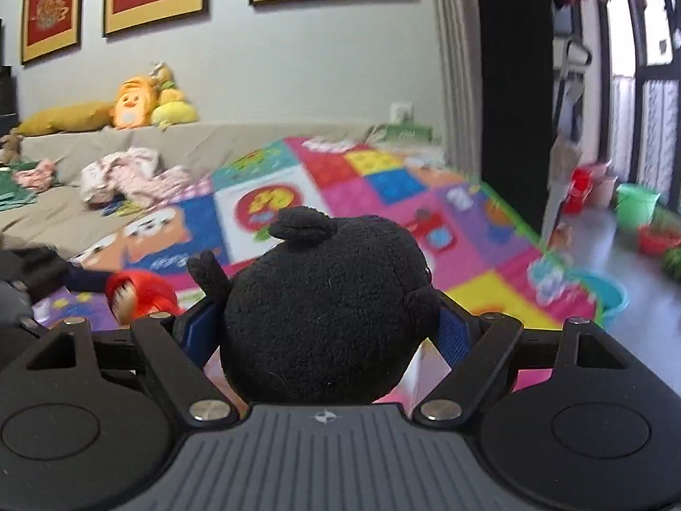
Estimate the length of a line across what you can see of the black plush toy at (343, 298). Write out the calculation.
Actual size ~ 6.7 cm
Edges: (220, 356), (425, 260)
Size in the image = sqrt((425 - 220)**2 + (356 - 260)**2) = 226 px
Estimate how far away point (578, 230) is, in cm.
221.9
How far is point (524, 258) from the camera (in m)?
0.599
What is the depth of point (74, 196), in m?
1.473
